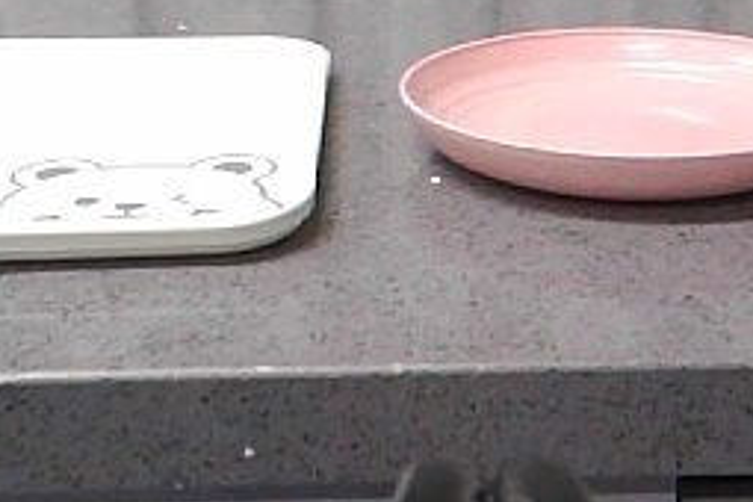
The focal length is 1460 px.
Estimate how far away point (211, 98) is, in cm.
68.3
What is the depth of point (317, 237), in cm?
53.2
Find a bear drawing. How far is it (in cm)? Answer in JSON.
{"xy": [57, 190], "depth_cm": 56.8}
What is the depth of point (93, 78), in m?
0.713
